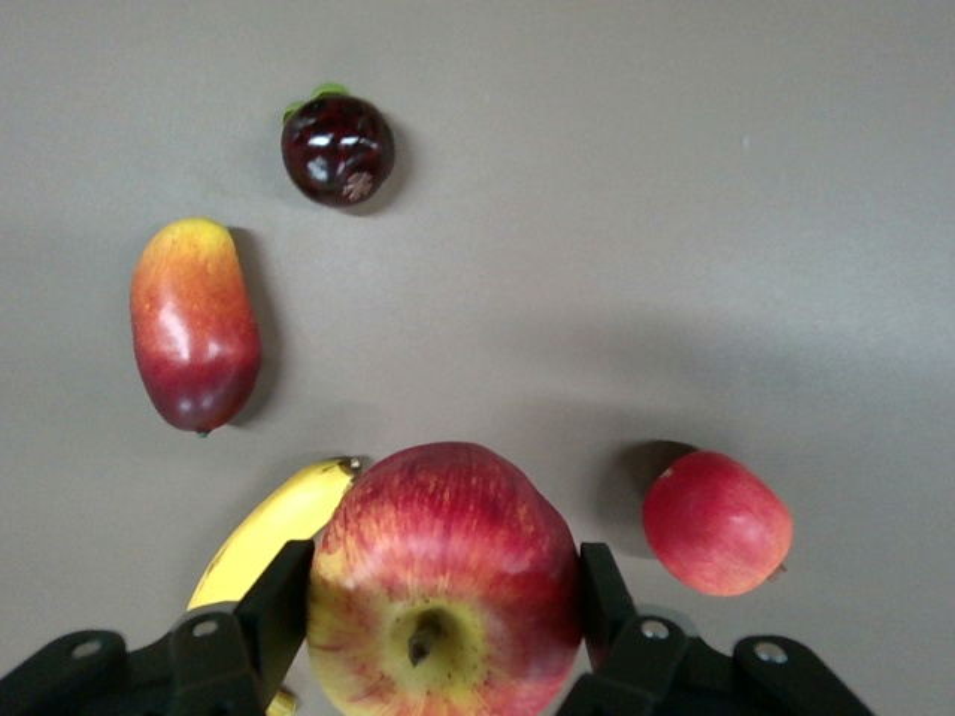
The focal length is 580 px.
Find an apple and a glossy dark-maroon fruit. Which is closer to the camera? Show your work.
Apple: at (445, 607), depth ≈ 12.9 cm
Glossy dark-maroon fruit: at (336, 134), depth ≈ 29.8 cm
Depths: 12.9 < 29.8
Answer: apple
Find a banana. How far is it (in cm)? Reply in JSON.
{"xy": [296, 510], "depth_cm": 34.3}
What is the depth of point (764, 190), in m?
0.344
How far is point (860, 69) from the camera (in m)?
0.334
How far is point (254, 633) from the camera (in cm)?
11.7
